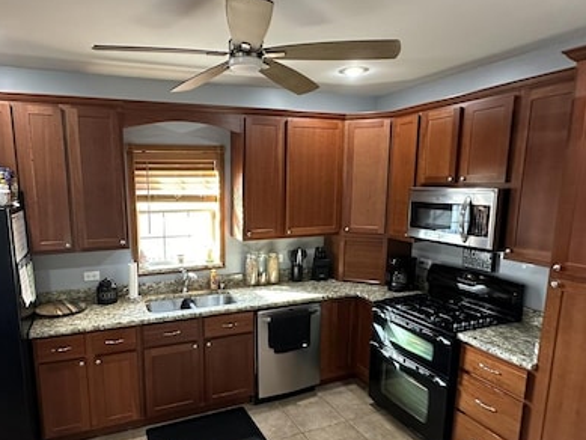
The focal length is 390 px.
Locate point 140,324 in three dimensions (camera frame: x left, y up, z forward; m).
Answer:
(1.13, -0.78, 2.73)

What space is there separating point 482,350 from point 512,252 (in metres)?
0.67

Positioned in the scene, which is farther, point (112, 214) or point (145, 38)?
point (112, 214)

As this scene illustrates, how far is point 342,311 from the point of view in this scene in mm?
3561

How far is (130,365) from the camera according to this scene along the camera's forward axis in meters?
2.72

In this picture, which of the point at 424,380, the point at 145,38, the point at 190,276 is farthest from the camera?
the point at 190,276

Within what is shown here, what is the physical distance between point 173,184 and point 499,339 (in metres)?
2.72

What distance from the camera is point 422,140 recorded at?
10.8 ft

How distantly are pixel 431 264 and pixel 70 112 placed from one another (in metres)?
3.17

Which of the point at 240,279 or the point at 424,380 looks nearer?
the point at 424,380

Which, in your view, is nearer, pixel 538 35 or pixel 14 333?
pixel 14 333

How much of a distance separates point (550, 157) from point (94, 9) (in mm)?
2637

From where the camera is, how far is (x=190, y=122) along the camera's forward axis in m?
3.32

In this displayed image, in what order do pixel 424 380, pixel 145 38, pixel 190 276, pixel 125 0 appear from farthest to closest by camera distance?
pixel 190 276 → pixel 424 380 → pixel 145 38 → pixel 125 0

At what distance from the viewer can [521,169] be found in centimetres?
265

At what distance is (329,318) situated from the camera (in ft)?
11.5

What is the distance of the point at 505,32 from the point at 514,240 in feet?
4.07

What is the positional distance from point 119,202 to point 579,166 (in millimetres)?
2839

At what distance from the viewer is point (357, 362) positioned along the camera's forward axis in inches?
144

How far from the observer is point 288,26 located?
226 centimetres

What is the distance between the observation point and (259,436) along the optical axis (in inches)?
112

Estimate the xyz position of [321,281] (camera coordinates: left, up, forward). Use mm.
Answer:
(-258, -625, 3946)

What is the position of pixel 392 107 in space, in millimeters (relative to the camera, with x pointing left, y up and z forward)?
(-937, 1082, 4075)
